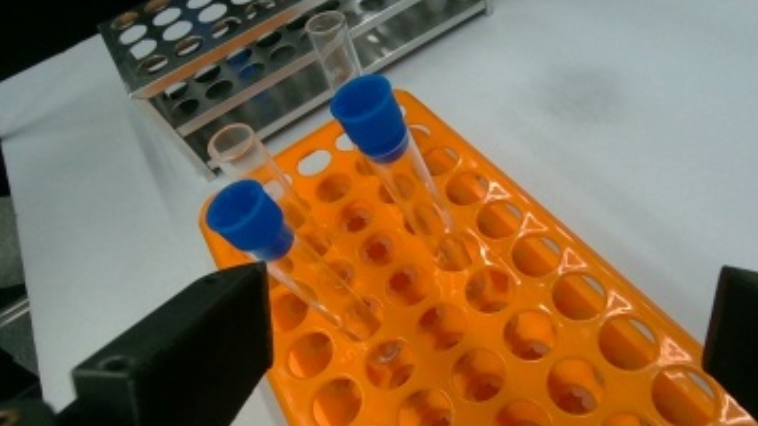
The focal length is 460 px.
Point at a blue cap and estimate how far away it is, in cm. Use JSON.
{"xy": [244, 217], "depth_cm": 11.6}
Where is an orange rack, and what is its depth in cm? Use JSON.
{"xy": [545, 397], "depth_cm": 14.7}
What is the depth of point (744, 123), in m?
0.250
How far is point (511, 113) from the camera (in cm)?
28.9
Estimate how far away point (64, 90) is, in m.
0.408
